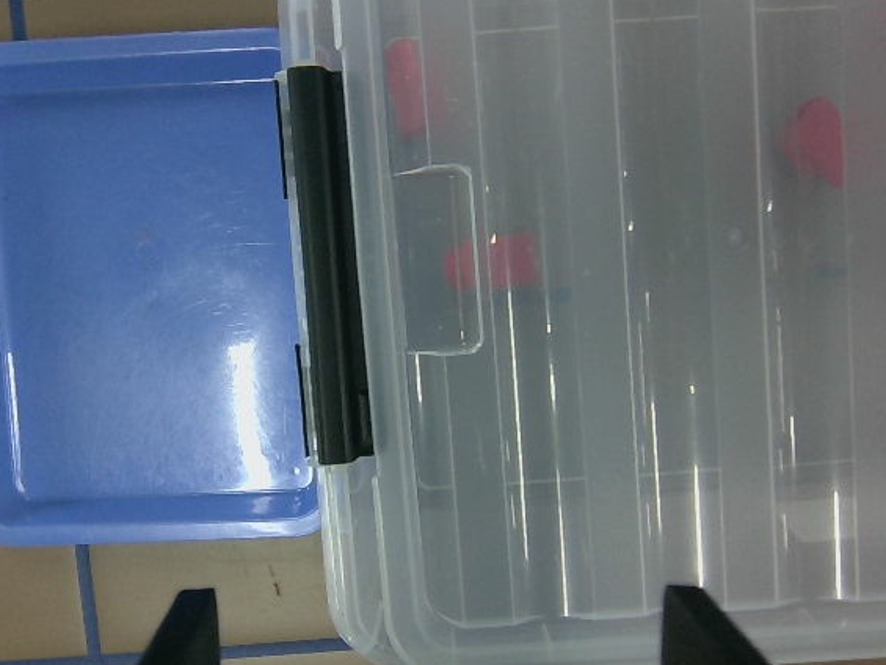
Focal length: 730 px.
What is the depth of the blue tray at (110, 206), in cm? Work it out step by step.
Real span ≈ 33.3 cm
Edge pixels: (98, 40), (139, 540)
Span in the image = sqrt((139 - 98)^2 + (540 - 40)^2) = 502 px
Distance = focal length * real span / span in the image = 730 * 33.3 / 502 = 48.4 cm
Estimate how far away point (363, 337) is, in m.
0.334
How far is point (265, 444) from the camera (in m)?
0.510
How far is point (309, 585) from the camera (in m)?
0.517
